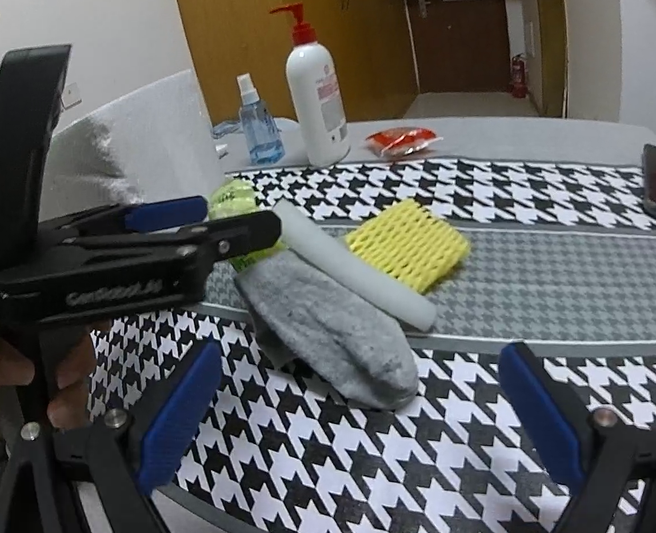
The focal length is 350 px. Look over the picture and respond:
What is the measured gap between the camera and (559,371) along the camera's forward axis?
14.5cm

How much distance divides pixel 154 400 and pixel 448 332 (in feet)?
0.510

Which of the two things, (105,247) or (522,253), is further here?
(522,253)

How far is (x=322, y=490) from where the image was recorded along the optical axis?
0.135m

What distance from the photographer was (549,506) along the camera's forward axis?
0.098 m

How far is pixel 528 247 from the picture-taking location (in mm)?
220

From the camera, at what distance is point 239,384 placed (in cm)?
19.3

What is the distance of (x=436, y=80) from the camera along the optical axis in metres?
3.302

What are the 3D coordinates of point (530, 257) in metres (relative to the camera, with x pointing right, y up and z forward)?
(0.138, 0.004, 0.212)

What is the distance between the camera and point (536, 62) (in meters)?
2.147

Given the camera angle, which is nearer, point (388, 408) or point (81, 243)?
point (81, 243)

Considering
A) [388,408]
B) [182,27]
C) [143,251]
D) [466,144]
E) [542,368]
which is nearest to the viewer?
[542,368]

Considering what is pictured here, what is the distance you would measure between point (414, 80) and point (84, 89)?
324.0cm

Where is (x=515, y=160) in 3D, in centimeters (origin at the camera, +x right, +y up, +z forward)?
(19.8, 11.1, 32.1)

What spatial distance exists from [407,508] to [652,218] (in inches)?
11.46

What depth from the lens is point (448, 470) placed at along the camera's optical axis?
5.03 inches

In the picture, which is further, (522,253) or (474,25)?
(474,25)

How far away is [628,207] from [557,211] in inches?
3.01

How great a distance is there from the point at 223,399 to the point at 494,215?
239mm

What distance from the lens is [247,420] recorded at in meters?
0.173

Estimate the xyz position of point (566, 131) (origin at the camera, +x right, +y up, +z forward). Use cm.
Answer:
(31.0, 17.5, 35.6)

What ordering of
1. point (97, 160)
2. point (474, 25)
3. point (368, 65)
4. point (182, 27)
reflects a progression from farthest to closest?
point (474, 25), point (368, 65), point (182, 27), point (97, 160)

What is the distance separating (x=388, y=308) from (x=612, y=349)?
0.429 ft
